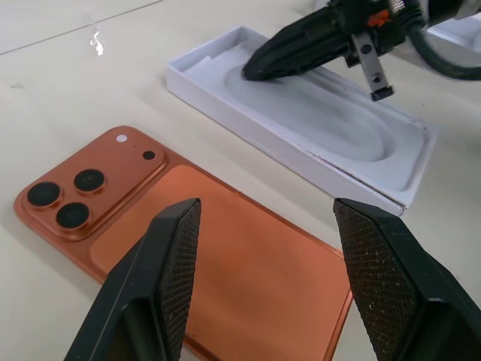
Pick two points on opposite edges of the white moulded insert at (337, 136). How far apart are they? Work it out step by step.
Real size ≈ 18.4 cm
Edges: (188, 53), (419, 182)
Size in pixels = √((419 - 188)² + (182 - 53)²) = 265 px
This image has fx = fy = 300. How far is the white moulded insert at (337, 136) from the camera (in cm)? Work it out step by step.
Depth = focal length · real size / size in pixels = 300 · 18.4 / 265 = 20.8 cm
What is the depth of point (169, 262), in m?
0.067
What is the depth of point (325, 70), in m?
0.243
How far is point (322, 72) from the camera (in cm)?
24.2
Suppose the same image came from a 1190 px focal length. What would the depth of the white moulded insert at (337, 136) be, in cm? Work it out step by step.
Depth = focal length · real size / size in pixels = 1190 · 18.4 / 265 = 82.6 cm
